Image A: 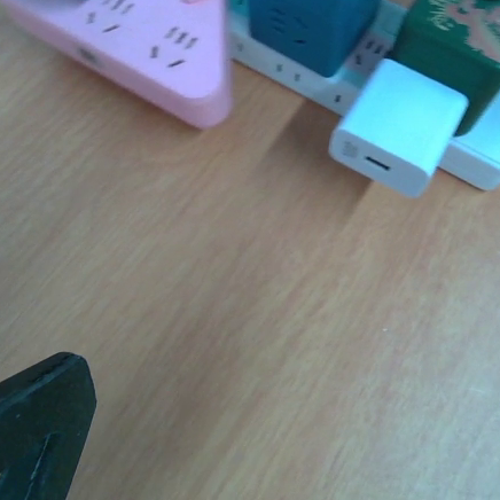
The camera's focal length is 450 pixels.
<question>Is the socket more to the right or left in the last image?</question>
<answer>left</answer>
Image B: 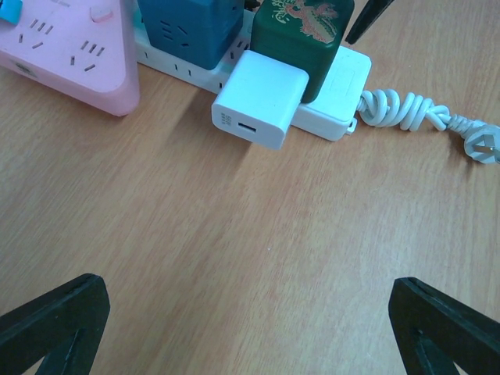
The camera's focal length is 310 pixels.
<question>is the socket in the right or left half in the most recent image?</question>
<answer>left</answer>
